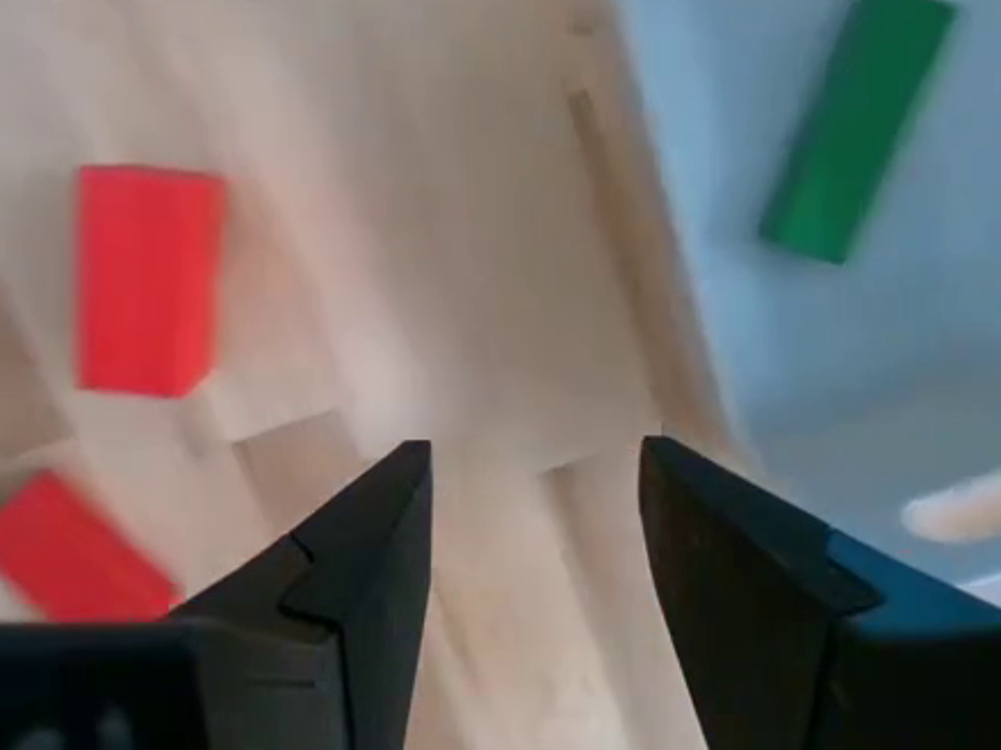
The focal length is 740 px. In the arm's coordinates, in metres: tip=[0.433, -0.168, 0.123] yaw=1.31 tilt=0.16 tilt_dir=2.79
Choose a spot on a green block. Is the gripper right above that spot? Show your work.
Green block: at (894, 33)
Where the gripper would land: (505, 319)
Error right in the picture: about 0.106 m
Error up in the picture: about 0.083 m
Picture right, in the arm's axes = (cos(yaw), sin(yaw)) = (cos(1.31), sin(1.31)) = (0.258, 0.966)
Picture up, in the arm's axes = (-sin(yaw), cos(yaw)) = (-0.966, 0.258)
Move = error right * picture right + error up * picture up = 0.106 * (0.258, 0.966) + 0.083 * (-0.966, 0.258) = (-0.053, 0.124) m
New position = tip + move = (0.433, -0.168) + (-0.053, 0.124) = (0.380, -0.044) m
Distance to move = sqrt((-0.053)^2 + 0.124^2) = 0.135 m
Lined up (within 0.02 m)? 0.135 >= 0.02, so no
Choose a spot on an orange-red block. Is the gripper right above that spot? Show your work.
Orange-red block: at (149, 215)
Where the gripper would land: (505, 319)
Error right in the picture: about -0.095 m
Error up in the picture: about 0.034 m
Picture right, in the arm's axes = (cos(yaw), sin(yaw)) = (cos(1.31), sin(1.31)) = (0.258, 0.966)
Picture up, in the arm's axes = (-sin(yaw), cos(yaw)) = (-0.966, 0.258)
Move = error right * picture right + error up * picture up = -0.095 * (0.258, 0.966) + 0.034 * (-0.966, 0.258) = (-0.057, -0.083) m
New position = tip + move = (0.433, -0.168) + (-0.057, -0.083) = (0.376, -0.251) m
Distance to move = sqrt((-0.057)^2 + (-0.083)^2) = 0.101 m
Lined up (within 0.02 m)? 0.101 >= 0.02, so no
